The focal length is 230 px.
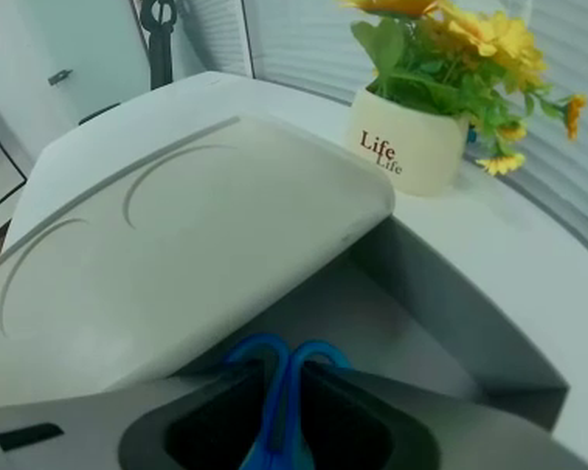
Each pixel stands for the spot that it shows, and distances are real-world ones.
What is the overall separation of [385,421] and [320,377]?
3.4 centimetres

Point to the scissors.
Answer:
(276, 419)

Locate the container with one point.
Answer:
[472, 314]

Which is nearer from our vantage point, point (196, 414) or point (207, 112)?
point (196, 414)

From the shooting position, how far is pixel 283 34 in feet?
1.38

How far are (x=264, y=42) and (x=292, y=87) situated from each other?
0.436ft

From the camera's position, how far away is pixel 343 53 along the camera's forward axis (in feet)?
1.16

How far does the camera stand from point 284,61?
47.2 centimetres

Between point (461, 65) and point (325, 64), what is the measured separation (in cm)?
32.8

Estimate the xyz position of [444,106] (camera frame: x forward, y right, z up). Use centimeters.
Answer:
(17.5, 13.1, 11.3)

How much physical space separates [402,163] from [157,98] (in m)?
0.75

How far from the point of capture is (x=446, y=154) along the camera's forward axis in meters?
0.19

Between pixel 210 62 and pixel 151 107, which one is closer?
pixel 151 107

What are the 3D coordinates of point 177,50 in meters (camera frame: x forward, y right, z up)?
(0.847, -0.506, 0.840)

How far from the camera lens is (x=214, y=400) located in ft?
0.21

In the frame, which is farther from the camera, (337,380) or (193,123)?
(193,123)

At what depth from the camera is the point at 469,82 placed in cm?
14.5

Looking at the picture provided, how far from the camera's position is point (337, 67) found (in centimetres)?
38.2

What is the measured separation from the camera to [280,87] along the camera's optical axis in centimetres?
48.3
